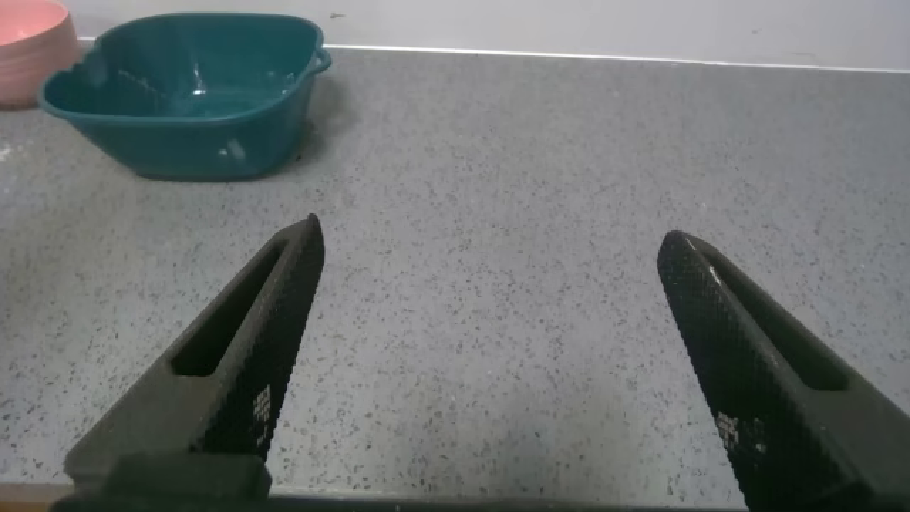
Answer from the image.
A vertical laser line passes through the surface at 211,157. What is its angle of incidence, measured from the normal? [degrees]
72°
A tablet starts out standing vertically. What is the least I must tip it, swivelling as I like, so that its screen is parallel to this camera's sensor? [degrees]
47°
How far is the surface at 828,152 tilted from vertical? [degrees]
90°
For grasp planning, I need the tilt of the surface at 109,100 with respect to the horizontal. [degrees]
76°
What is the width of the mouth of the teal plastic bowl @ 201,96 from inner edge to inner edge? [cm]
21.2 cm
